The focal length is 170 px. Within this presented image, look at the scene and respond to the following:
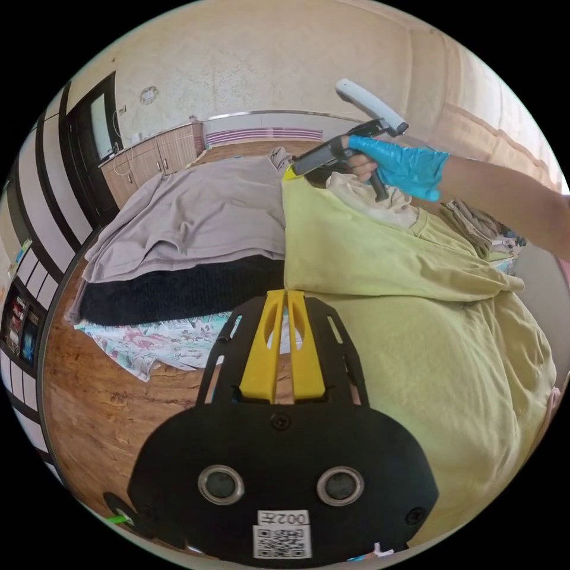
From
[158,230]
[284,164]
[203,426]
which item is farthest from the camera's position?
[284,164]

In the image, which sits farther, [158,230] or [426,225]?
[426,225]

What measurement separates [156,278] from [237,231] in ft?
0.53

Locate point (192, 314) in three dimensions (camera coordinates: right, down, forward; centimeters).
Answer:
(-15.3, 3.9, 24.0)

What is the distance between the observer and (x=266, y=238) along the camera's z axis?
0.25m

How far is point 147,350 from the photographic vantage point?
1.026ft

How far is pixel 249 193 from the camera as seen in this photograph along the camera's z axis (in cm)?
36.3

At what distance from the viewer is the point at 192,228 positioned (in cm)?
25.3

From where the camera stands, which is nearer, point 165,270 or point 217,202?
point 165,270

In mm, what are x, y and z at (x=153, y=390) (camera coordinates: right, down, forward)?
(-711, 532, 612)

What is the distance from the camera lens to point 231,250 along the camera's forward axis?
250 mm

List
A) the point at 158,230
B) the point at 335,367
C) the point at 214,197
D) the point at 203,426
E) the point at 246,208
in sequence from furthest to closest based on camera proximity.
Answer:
the point at 214,197 > the point at 246,208 > the point at 158,230 > the point at 335,367 > the point at 203,426

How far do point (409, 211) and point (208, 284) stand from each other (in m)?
0.57

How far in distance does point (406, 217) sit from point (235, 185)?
1.630 ft

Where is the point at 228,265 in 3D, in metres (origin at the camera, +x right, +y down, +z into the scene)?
(-0.091, -0.039, 0.247)

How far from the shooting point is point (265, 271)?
0.25 metres

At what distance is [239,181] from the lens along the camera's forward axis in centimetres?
42.0

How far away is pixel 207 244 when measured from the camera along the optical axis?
255 mm

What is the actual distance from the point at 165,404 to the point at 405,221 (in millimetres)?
1234

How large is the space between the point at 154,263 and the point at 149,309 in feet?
0.26

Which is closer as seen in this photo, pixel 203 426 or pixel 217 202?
pixel 203 426

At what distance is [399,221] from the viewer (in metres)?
0.37

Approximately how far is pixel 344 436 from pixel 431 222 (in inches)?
23.56
